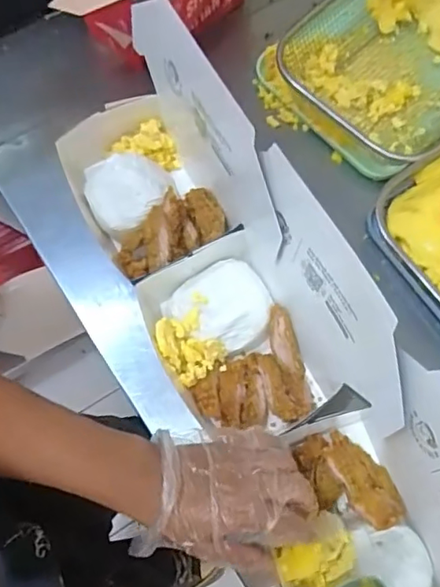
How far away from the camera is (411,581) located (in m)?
0.437

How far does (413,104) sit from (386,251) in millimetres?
186

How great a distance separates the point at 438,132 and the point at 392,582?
46.0 cm

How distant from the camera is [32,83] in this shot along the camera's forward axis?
2.352 feet

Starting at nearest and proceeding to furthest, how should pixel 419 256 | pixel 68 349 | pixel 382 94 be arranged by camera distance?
pixel 419 256, pixel 382 94, pixel 68 349

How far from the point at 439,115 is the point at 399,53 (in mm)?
97

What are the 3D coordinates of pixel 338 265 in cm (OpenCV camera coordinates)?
(9.3, -2.0, 42.4)

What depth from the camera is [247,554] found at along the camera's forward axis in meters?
0.411

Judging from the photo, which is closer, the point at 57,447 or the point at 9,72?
the point at 57,447

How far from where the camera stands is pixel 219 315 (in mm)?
530

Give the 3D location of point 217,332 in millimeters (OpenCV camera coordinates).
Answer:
(-1, 38, 525)

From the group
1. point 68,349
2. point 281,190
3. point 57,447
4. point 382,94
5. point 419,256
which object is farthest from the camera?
point 68,349

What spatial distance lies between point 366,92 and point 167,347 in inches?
14.38

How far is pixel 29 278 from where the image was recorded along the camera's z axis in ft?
4.085

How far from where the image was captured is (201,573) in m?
1.164

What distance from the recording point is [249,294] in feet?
1.745

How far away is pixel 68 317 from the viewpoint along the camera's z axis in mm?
1257

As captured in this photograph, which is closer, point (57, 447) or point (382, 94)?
point (57, 447)

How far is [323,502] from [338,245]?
0.234 m

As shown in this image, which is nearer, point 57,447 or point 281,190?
point 57,447

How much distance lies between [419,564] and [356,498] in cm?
7.4

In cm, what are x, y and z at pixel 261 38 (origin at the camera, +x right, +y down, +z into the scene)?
(5.4, -30.6, 69.6)

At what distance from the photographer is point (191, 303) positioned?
21.25 inches
